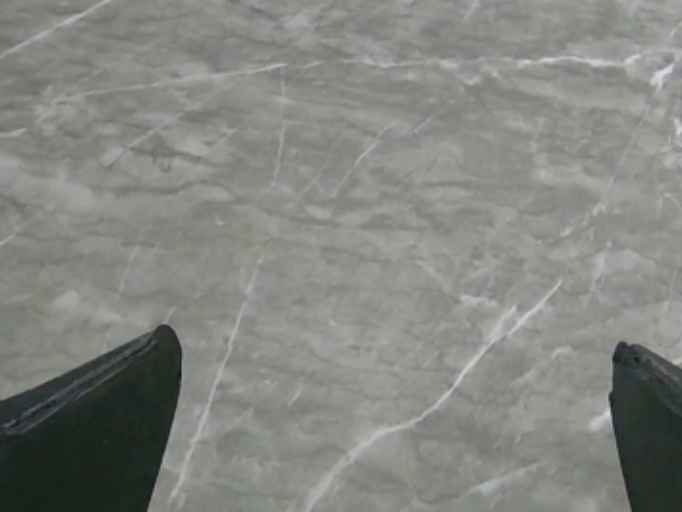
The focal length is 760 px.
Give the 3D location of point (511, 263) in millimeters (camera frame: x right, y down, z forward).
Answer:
(63, 3, 275)

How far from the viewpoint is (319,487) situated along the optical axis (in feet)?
0.743

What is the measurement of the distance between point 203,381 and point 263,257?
0.166 ft

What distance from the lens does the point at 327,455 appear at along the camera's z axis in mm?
232

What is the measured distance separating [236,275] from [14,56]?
143 mm

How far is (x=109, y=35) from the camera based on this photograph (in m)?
0.336

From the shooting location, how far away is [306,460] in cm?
23.1

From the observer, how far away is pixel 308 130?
309 millimetres

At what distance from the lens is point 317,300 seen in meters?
0.264

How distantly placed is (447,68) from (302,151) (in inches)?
3.21

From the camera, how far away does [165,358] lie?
148 millimetres

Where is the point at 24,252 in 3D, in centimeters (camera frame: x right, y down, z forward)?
(-10.8, -0.1, 27.1)

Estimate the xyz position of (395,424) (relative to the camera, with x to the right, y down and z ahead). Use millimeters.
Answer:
(17, 53, 238)

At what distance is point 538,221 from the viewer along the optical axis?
287mm

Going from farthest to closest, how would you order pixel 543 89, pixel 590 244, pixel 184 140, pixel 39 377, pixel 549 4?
pixel 549 4, pixel 543 89, pixel 184 140, pixel 590 244, pixel 39 377

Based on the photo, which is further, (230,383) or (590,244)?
(590,244)

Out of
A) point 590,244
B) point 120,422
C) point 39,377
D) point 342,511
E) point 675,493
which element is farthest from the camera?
point 590,244

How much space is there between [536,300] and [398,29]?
15.1cm

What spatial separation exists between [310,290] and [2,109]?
0.145 metres

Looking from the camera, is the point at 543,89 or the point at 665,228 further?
the point at 543,89

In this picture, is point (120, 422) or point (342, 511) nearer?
point (120, 422)

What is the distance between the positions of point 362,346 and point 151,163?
0.110m

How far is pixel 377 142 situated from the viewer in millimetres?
307
